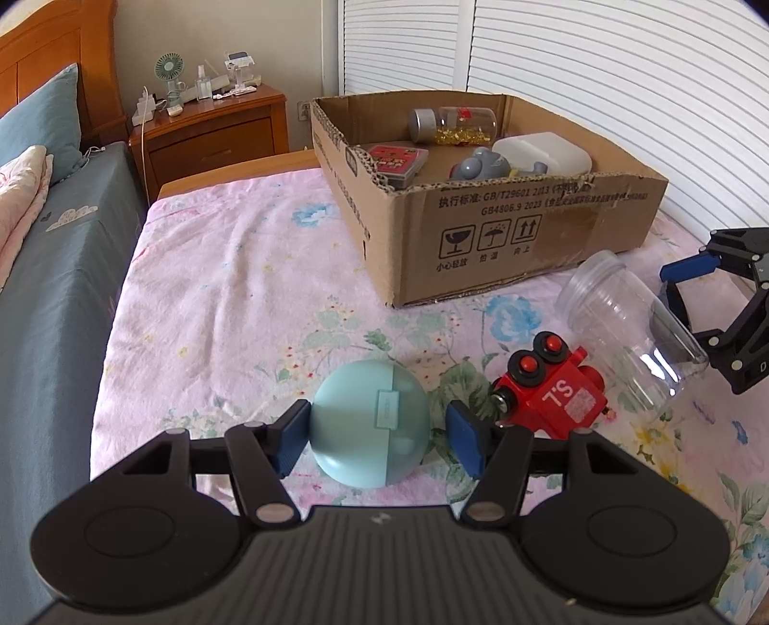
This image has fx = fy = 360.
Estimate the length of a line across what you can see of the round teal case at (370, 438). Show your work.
Real span ≈ 5.3 cm
Opposite edges: (370, 359), (370, 488)
Span in the image = 488 - 359 = 129 px
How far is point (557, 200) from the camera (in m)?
0.186
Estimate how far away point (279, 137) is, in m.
0.971
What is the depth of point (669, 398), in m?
0.124
